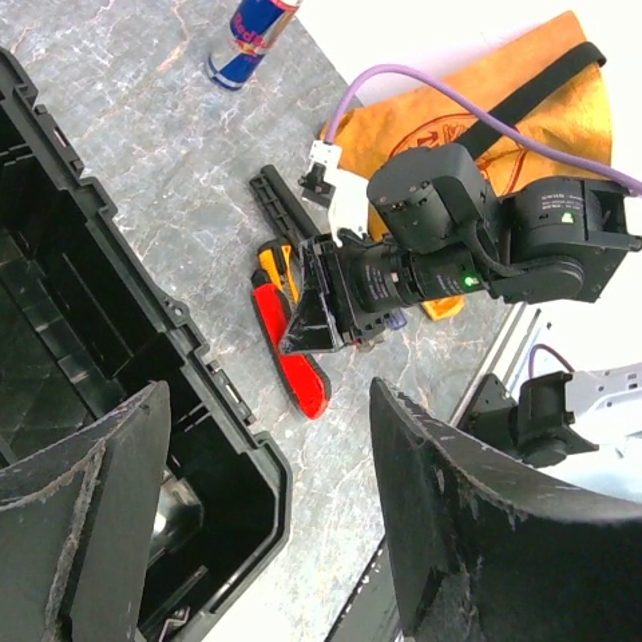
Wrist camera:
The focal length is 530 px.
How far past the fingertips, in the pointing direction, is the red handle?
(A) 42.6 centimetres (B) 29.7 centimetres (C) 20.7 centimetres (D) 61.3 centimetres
C
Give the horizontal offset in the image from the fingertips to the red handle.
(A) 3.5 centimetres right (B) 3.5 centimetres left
A
